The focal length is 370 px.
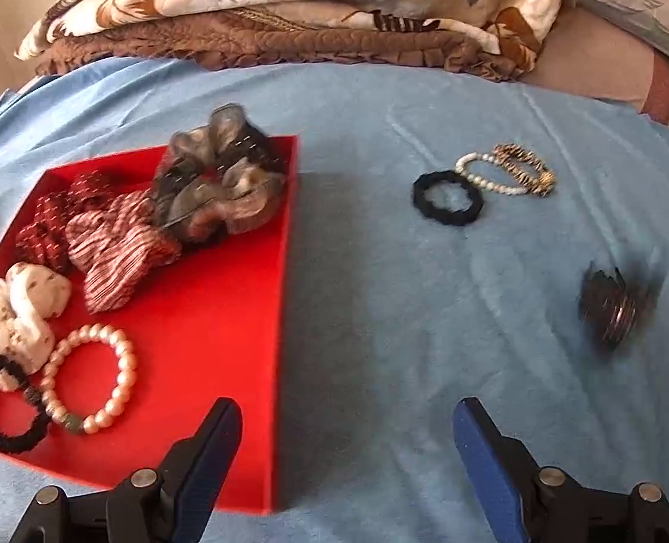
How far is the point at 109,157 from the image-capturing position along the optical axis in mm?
247

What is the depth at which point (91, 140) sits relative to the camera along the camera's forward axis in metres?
0.323

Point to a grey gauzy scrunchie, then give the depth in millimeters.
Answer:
[222, 182], 203 millimeters

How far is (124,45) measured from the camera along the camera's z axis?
428 millimetres

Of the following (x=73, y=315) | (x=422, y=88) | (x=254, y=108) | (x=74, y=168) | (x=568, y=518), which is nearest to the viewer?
(x=568, y=518)

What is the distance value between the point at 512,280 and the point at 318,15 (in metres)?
0.390

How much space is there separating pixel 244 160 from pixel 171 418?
6.14 inches

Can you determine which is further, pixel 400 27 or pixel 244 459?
pixel 400 27

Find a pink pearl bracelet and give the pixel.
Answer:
(90, 379)

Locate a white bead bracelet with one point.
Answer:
(487, 175)

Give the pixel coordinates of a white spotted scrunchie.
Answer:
[14,312]

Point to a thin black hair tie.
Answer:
(5, 409)

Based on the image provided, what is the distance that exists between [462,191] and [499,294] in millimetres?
95

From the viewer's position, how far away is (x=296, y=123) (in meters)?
0.322

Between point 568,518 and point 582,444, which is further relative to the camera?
point 582,444

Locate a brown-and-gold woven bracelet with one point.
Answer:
(527, 169)

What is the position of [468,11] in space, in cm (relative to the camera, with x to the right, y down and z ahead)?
(17.2, -35.4, 37.2)

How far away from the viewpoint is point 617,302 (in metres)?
0.178

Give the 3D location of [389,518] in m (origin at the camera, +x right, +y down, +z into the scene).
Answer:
(0.024, 0.111, 0.136)

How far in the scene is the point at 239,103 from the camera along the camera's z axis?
0.349 m

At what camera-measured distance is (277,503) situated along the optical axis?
0.141 meters

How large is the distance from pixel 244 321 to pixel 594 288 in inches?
8.83

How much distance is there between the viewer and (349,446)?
0.159 m
